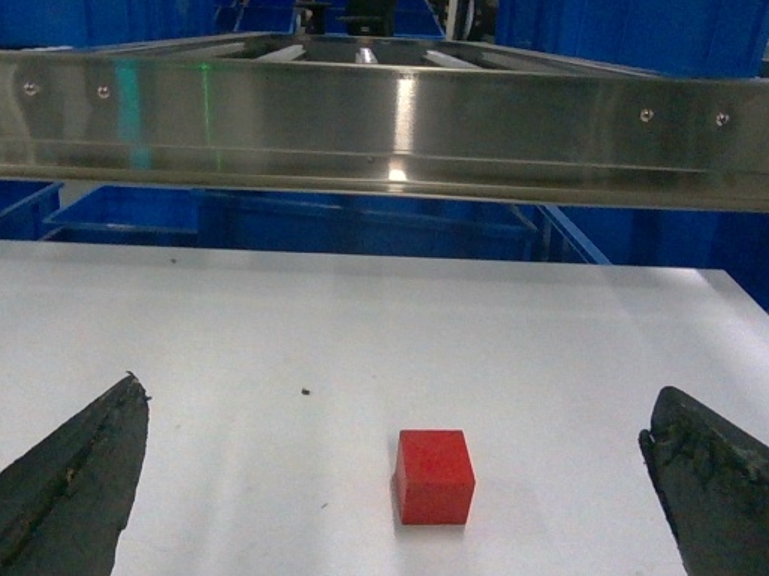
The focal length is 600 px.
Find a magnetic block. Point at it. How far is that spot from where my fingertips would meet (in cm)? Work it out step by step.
Where the fingertips would meet: pixel (399, 401), depth ≈ 10.1 cm
Magnetic block: pixel (436, 475), depth ≈ 30.3 cm
Forward = object depth - fingertip depth = 30.3 - 10.1 = 20.2 cm
Right of the fingertips ≈ 3.7 cm
Down from the fingertips ≈ 8.3 cm
Straight-line distance = √(forward² + right² + down²) = √(20.2² + 3.7² + 8.3²) = 22.1 cm
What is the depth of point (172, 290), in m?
0.50
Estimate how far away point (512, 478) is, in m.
0.34
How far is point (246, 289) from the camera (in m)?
0.50
